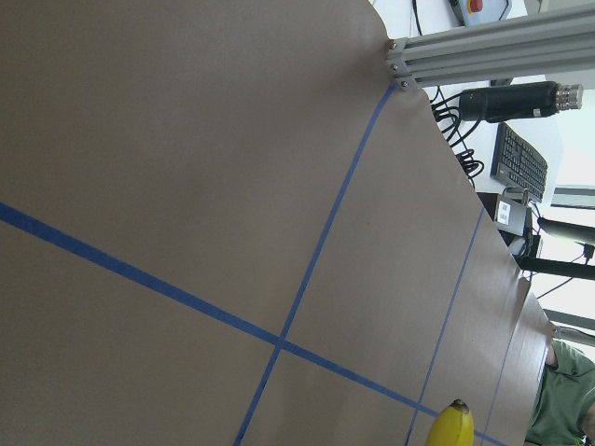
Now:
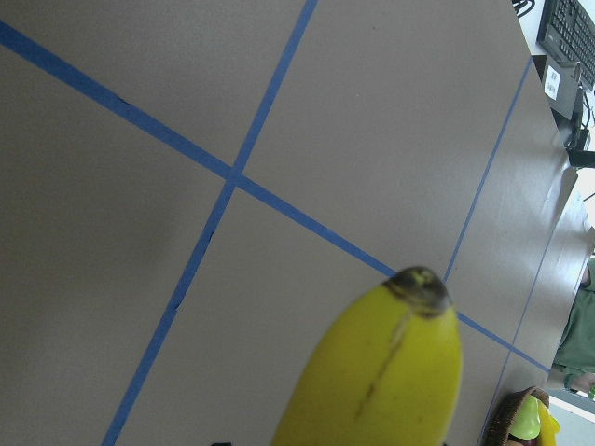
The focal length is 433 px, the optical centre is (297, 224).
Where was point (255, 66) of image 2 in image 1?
[295, 270]
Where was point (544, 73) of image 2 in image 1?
[496, 206]
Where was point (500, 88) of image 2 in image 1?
[460, 235]
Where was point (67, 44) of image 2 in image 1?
[197, 287]
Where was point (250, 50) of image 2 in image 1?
[292, 261]
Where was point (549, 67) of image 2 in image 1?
[500, 202]
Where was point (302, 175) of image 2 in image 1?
[322, 332]
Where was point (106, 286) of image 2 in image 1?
[203, 430]
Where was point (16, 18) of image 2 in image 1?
[174, 280]
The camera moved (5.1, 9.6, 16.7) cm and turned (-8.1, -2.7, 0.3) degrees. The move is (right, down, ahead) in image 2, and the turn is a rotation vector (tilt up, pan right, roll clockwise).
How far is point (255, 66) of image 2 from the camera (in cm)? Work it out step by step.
Same point in image 1: (295, 270)
Lens distortion: small
With the camera's turn undone = (295, 270) rotated by (8.1, 2.7, -0.3) degrees = (315, 209)
Shift in y = 209 - 66 = 143 px
Pixels from centre = 209 - 224 = -15 px
Depth = (focal length * move down - pixels from centre * move ahead) / shift = (433 * 9.6 - (-15) * 16.7) / 143 = (4156.8 - (-250.5)) / 143 = 4407.3 / 143 = 30.8 cm
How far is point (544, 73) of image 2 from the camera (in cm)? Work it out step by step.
Same point in image 1: (496, 206)
Lens distortion: small
With the camera's turn undone = (496, 206) rotated by (8.1, 2.7, -0.3) degrees = (525, 142)
Shift in y = 142 - 73 = 69 px
Pixels from centre = 142 - 224 = -82 px
Depth = (focal length * move down - pixels from centre * move ahead) / shift = (433 * 9.6 - (-82) * 16.7) / 69 = (4156.8 - (-1369.4)) / 69 = 5526.2 / 69 = 80.1 cm
